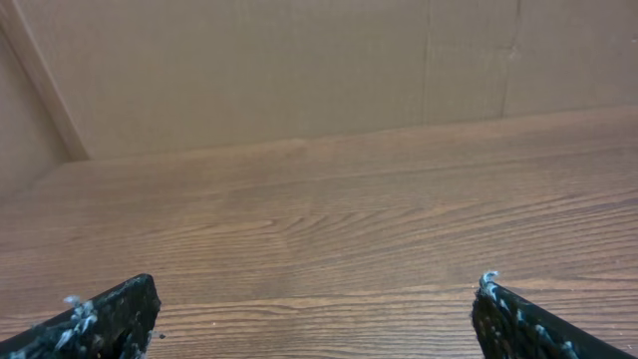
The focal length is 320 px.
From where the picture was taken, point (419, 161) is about 494 millimeters away.
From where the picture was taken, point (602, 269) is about 286 millimeters away.
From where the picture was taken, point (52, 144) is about 641 millimeters away.
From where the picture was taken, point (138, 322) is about 86 millimeters away.
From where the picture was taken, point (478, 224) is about 355 millimeters away.
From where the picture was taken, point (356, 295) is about 294 millimeters away.
